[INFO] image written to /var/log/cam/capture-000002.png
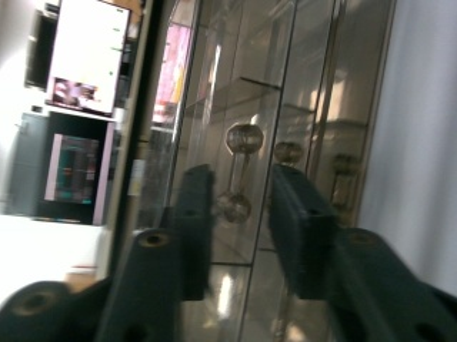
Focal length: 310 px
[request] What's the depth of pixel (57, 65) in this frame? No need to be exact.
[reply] 139 centimetres
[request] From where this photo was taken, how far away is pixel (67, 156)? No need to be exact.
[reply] 149 centimetres
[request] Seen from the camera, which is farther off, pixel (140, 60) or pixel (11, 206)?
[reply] pixel (11, 206)
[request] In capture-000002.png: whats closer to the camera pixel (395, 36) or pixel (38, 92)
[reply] pixel (395, 36)
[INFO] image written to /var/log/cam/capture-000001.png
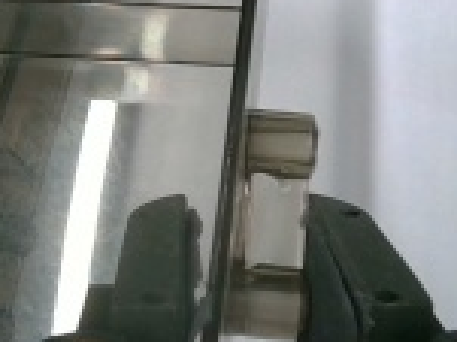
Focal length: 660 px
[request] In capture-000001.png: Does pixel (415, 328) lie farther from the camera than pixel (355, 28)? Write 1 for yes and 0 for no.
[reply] 0
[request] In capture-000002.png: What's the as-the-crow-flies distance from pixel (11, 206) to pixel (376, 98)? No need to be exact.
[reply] 376 centimetres
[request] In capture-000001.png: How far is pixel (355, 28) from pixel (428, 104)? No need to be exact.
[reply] 3 centimetres
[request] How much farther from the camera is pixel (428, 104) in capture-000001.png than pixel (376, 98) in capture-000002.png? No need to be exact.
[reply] 3 centimetres
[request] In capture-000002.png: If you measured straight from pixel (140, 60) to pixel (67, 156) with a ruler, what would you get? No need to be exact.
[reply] 66 centimetres
